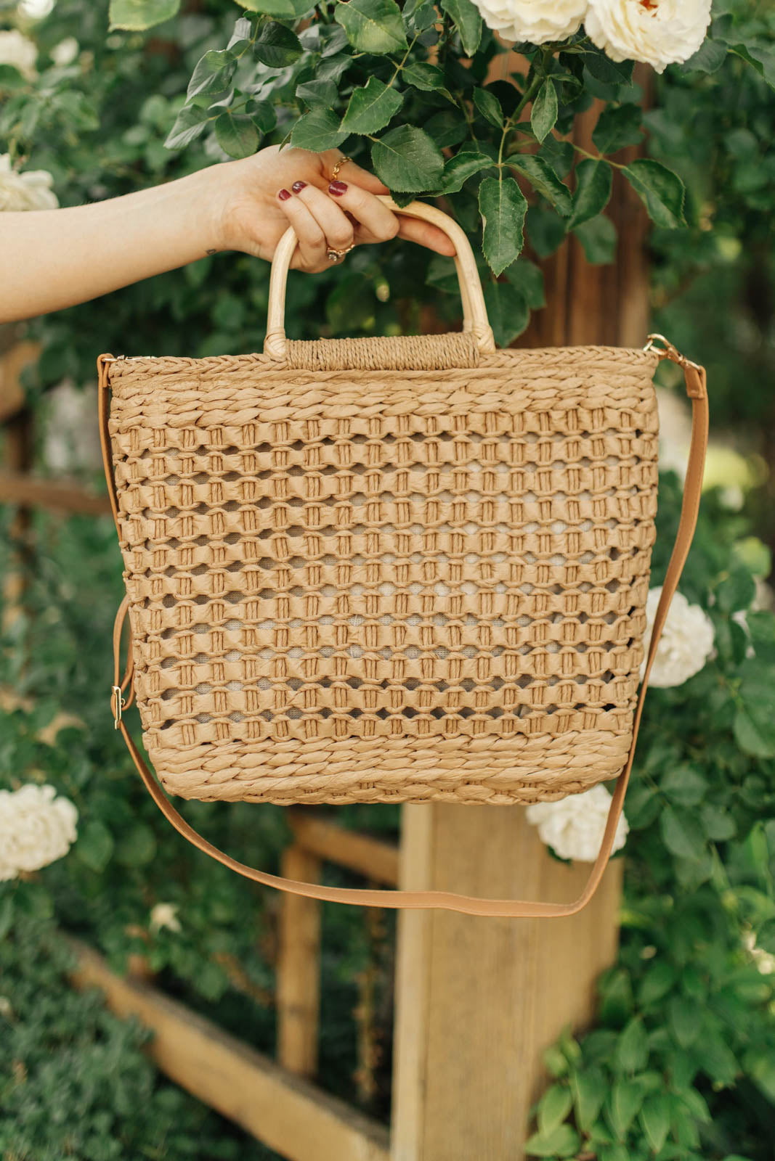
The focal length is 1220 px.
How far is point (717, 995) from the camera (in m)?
1.206
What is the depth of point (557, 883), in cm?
118.4
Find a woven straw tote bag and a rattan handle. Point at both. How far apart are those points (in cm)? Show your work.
Woven straw tote bag: at (388, 569), depth ≈ 79.8 cm
Rattan handle: at (410, 210), depth ≈ 86.7 cm
Difference across the image ≈ 25.7 cm
Depth difference = 86.7 − 79.8 = 6.9 cm
Total distance = √(difference across the image² + depth difference²) = √(25.7² + 6.9²) = 26.6 cm
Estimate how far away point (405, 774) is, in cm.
81.2
